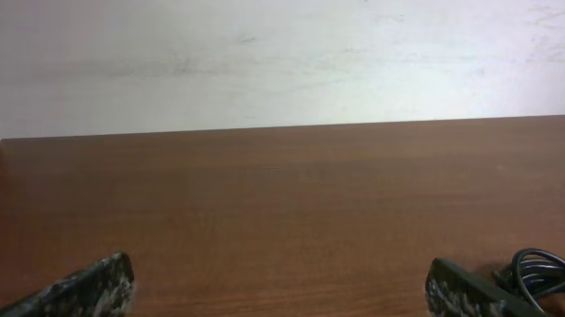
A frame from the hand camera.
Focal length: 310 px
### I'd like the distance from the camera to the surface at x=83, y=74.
56.2cm

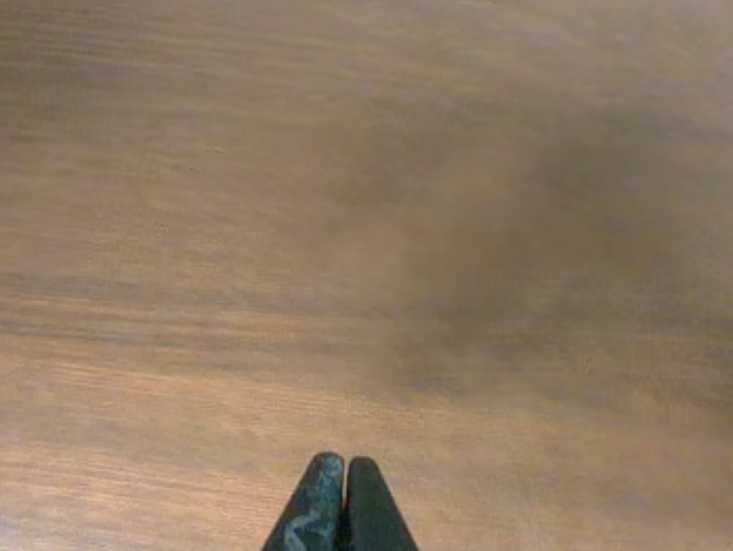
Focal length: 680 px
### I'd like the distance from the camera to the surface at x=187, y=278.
37.2cm

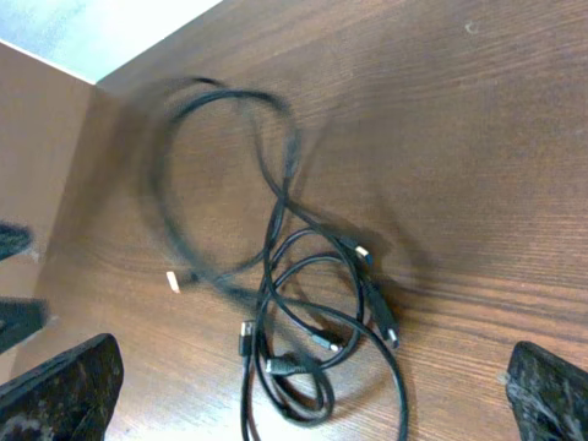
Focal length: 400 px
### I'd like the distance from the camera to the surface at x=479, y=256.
24.8cm

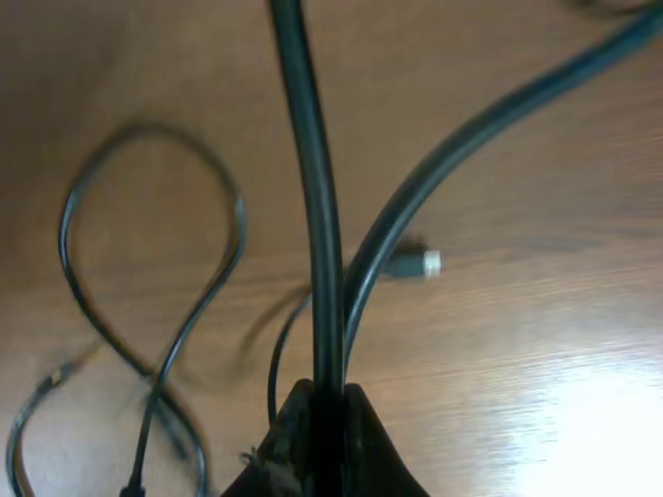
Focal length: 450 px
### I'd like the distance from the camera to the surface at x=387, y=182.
32.2cm

